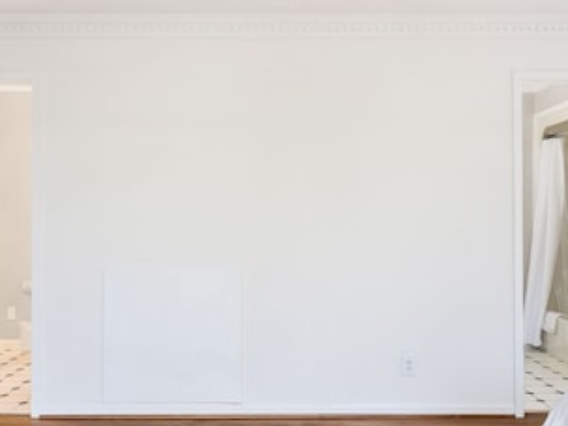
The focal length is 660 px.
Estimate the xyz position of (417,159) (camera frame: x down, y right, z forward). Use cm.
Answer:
(-31, 78, 384)

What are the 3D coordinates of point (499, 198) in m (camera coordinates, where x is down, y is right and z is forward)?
(-0.08, 1.25, 3.83)

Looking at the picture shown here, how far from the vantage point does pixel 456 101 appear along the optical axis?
12.6 ft

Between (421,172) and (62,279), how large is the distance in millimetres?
2182

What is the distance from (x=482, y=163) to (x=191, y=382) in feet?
6.96

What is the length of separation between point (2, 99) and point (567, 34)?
4.83 meters

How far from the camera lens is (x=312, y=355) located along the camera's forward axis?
3.86 metres

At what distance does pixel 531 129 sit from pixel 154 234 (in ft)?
13.0

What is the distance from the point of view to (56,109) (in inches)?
152

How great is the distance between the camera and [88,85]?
12.7 ft

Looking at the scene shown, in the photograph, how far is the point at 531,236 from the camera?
19.9 feet

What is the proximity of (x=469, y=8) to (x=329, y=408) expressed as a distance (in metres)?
2.42

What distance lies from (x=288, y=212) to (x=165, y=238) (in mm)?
739

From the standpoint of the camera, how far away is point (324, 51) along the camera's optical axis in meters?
3.85

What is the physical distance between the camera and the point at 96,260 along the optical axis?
12.7 feet

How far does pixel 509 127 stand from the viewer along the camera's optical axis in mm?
3821

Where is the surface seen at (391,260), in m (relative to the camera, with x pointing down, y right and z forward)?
(0.28, 0.63, 3.85)

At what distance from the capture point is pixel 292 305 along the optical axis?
12.7ft
